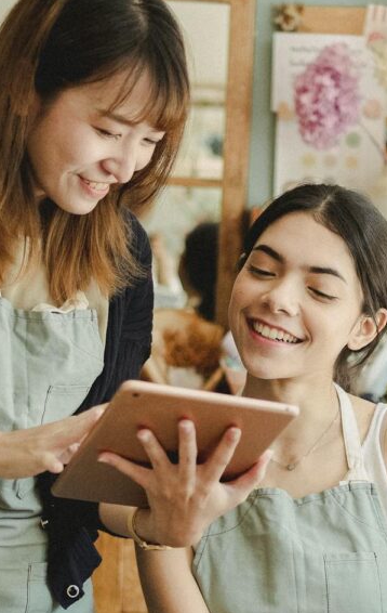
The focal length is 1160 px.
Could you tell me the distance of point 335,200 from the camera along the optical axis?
178 cm

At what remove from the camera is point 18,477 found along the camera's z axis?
1390 millimetres

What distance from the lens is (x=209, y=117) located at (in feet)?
10.5

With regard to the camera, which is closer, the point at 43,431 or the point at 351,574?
the point at 43,431

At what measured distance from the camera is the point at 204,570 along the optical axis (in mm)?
1618

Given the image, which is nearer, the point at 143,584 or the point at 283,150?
the point at 143,584

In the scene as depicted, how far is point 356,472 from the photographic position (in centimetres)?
168

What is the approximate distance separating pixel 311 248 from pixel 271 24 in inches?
64.1

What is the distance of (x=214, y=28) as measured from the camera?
10.5 feet

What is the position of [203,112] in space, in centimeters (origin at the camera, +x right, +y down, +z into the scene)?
(3, -53, 320)

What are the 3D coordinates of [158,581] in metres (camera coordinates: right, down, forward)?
(-0.05, 0.37, 1.57)

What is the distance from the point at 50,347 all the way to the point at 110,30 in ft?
1.46

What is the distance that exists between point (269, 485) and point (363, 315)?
0.31 metres

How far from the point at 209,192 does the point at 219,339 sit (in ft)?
1.35

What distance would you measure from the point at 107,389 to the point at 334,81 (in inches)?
61.0

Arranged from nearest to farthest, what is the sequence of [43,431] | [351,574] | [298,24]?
[43,431] → [351,574] → [298,24]

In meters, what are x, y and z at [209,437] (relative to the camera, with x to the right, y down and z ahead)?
(0.02, 0.15, 1.29)

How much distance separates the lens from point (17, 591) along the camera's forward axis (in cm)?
158

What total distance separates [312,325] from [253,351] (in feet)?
0.31

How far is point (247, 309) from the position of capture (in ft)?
5.65

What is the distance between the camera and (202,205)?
3186mm

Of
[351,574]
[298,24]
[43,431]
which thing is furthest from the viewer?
[298,24]

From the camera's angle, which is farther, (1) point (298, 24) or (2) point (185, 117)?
(1) point (298, 24)
